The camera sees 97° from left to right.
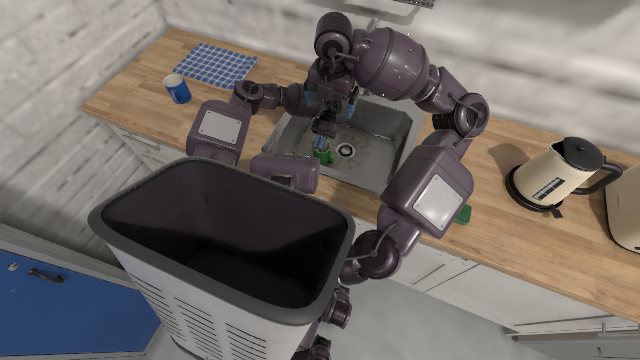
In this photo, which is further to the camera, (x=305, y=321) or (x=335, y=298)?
(x=335, y=298)

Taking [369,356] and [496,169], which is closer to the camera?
[496,169]

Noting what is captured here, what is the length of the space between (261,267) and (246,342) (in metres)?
0.224

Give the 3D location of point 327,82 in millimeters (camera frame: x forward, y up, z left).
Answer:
(600, 206, -16)

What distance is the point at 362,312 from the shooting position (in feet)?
5.315

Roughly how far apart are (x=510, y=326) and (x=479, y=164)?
94.5cm

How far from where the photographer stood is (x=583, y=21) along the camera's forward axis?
805 mm

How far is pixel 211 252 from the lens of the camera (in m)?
0.633

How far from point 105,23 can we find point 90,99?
0.324 metres

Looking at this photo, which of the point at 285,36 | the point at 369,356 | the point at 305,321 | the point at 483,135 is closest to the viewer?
the point at 305,321

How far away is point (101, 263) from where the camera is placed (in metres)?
1.438

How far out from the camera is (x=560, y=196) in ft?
2.881

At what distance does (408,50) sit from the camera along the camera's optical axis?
53.1 centimetres

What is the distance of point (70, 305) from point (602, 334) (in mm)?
1816

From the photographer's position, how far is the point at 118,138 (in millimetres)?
1423

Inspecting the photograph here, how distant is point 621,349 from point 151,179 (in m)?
1.617

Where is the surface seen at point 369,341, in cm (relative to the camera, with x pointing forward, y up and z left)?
(154.7, -88.3, -27.1)

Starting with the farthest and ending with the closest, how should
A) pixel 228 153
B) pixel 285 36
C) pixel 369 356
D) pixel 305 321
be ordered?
pixel 369 356
pixel 285 36
pixel 228 153
pixel 305 321

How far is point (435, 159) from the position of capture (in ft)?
1.975

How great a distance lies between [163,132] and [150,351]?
121.8cm

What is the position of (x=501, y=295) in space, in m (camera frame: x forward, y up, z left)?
(1.160, -0.473, -0.743)

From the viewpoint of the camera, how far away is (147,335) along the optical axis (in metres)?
1.441

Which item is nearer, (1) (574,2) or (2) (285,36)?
(1) (574,2)
